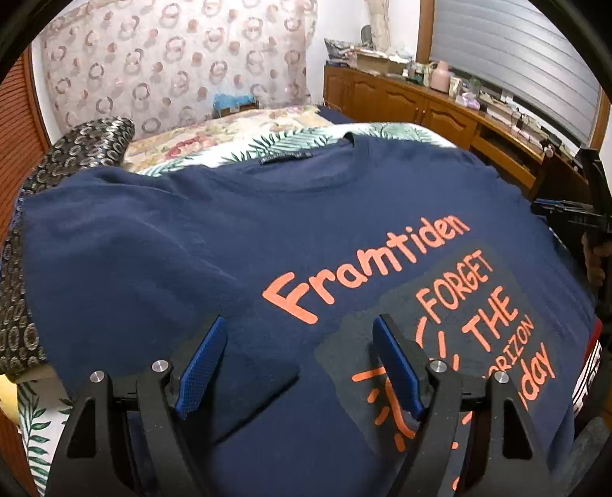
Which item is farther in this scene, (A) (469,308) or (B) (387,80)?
(B) (387,80)

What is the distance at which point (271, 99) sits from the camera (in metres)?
1.733

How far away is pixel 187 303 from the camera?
119mm

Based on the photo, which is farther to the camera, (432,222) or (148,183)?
(432,222)

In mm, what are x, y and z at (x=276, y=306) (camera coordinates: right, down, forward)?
(-18, 34, 139)

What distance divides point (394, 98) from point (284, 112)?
75.9cm

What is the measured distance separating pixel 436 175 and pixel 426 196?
6.0 cm

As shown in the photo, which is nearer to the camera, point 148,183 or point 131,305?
point 131,305

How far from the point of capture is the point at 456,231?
0.632 ft

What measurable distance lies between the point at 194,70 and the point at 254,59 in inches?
18.82

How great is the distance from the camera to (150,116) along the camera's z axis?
1.346 meters

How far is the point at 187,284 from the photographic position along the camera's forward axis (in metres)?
0.125

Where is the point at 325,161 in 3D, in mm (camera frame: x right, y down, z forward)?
(22, -97, 253)

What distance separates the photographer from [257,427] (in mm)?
92

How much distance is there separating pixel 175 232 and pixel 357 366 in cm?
14.6

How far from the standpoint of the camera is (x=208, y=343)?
0.087 meters

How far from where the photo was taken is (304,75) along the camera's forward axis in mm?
1688
